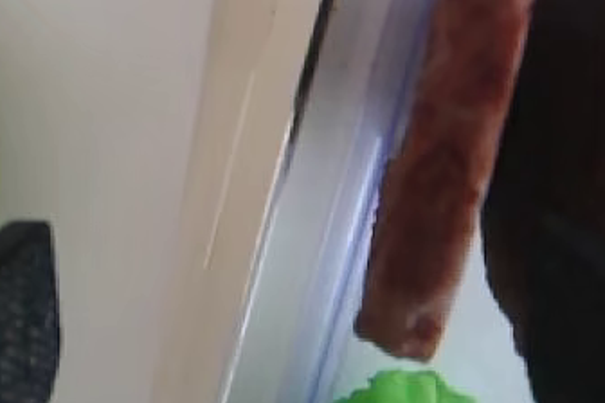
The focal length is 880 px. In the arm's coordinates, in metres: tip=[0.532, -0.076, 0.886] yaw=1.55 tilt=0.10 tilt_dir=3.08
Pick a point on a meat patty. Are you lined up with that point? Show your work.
Meat patty: pixel (436, 179)
Spot straight below the gripper: (288, 88)
Error right in the image ≈ 0.022 m
Error up in the image ≈ 0.009 m (as if seen from straight overhead; perspective puts the point's pixel below the landing spot)
Image right, in the arm's axes = (cos(yaw), sin(yaw)) = (cos(1.55), sin(1.55)) = (0.021, 1.000)
Image up, in the arm's axes = (-sin(yaw), cos(yaw)) = (-1.000, 0.021)
Move = error right × image right + error up × image up = 0.022 × (0.021, 1.000) + 0.009 × (-1.000, 0.021) = (-0.009, 0.022) m
Target = tip + move = (0.532, -0.076) + (-0.009, 0.022) = (0.523, -0.054) m
Distance to move = √((-0.009)² + 0.022²) = 0.024 m
Lined up (within 0.02 m)? 0.024 ≥ 0.02, so no
